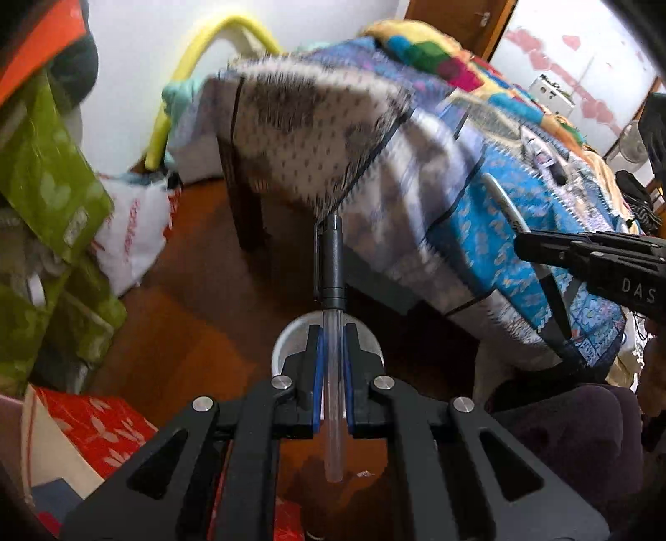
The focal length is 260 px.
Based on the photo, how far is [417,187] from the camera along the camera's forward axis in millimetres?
275

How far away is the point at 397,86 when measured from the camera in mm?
242

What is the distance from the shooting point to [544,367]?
0.332 metres

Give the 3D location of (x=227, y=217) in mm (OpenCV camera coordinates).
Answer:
(-320, -159, 719)

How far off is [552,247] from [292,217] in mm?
714

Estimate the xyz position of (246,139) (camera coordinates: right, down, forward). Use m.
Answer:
(-0.125, -0.187, 0.320)

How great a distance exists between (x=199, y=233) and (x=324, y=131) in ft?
1.845

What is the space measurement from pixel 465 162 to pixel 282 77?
24.9 centimetres

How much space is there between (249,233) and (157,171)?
0.511m

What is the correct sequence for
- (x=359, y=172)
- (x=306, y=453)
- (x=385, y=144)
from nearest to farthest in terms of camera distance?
(x=385, y=144), (x=359, y=172), (x=306, y=453)

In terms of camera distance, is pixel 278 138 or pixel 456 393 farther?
pixel 456 393

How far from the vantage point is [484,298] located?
0.973 feet

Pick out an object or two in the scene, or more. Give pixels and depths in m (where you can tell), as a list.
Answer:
- black cap (331, 266): 0.125 m
- round white bin (291, 337): 0.426 m
- red box (95, 429)

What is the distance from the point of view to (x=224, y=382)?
51.9 cm

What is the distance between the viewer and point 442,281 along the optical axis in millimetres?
325

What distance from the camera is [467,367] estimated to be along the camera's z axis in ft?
2.047

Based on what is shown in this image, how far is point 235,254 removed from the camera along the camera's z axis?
2.204 ft

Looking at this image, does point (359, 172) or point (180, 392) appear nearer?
point (359, 172)
